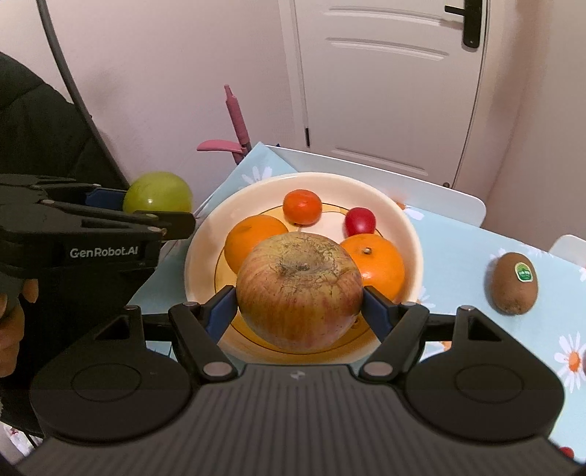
**Suppose an object were set at the exact midpoint of the kiwi and the cherry tomato at x=360, y=221. Would it show up left of the kiwi in the image? Format: JSON**
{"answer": "yes"}

**In the camera image, which way does the gripper travel when it goes straight from the kiwi over to the cherry tomato at x=360, y=221: right or left? Format: JSON**
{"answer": "left"}

**Which side of the bowl at x=205, y=245 do I nudge, right or left, so it ends up closer to the middle of the image? Format: JSON**
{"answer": "left"}

**Suppose the kiwi and the red apple traded spots. Would the kiwi then be farther from the camera than the red apple? Format: JSON**
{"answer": "no"}

